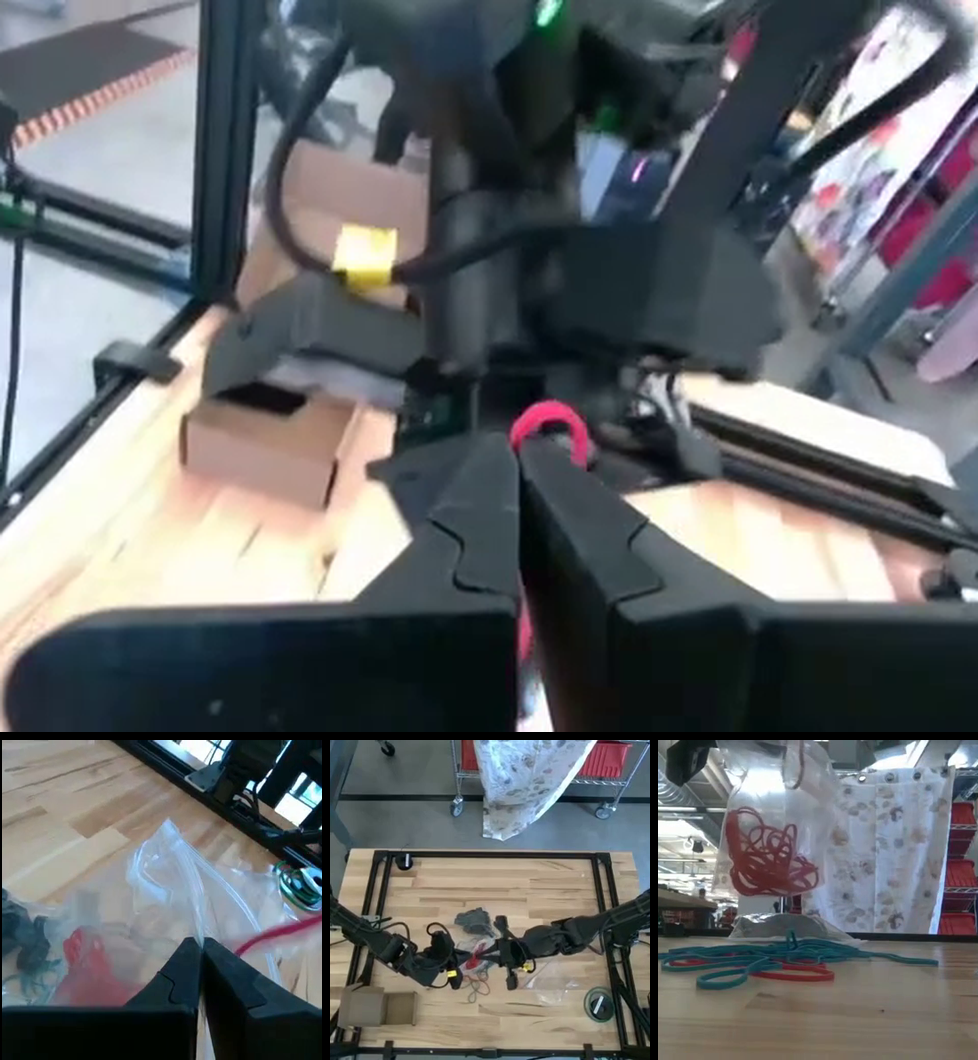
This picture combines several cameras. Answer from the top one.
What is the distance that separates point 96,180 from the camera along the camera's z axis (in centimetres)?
202.1

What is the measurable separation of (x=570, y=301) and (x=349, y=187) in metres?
0.340

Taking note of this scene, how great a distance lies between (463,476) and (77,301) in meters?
1.782

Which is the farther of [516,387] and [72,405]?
[72,405]

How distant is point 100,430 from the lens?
0.441m

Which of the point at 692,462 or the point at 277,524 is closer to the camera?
the point at 692,462

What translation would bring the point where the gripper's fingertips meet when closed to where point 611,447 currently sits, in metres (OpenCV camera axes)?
(0.035, 0.009, 0.107)

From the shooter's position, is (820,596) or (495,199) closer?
(495,199)

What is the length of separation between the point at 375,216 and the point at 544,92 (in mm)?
316

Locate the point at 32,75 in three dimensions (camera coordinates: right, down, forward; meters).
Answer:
(-1.741, -1.105, 2.409)

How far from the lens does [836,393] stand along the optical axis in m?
1.770

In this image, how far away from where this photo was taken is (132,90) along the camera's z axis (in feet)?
8.548

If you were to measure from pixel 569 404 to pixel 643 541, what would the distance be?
131mm

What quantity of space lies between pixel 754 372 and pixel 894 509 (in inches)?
21.32

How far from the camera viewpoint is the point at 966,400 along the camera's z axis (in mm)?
2658

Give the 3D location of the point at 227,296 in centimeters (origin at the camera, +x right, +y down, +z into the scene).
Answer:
(-22.6, -6.1, 55.9)

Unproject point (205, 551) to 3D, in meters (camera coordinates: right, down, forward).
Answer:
(-0.175, 0.115, 0.398)

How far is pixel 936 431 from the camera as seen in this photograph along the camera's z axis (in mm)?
2390

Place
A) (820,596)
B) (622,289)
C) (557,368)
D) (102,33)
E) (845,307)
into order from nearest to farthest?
(622,289), (557,368), (820,596), (845,307), (102,33)

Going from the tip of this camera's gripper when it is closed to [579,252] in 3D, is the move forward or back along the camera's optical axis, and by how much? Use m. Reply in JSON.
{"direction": "forward", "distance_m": 0.082}

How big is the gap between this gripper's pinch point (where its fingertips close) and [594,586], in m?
0.045

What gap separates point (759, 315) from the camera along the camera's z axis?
184mm

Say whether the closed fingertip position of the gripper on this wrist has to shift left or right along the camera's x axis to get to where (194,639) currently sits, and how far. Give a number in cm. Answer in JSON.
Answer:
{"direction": "left", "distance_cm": 2.1}

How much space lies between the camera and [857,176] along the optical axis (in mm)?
2727

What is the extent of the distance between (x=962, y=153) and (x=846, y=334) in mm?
1056

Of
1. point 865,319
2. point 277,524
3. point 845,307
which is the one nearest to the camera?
point 277,524

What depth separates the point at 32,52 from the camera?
8.463 ft
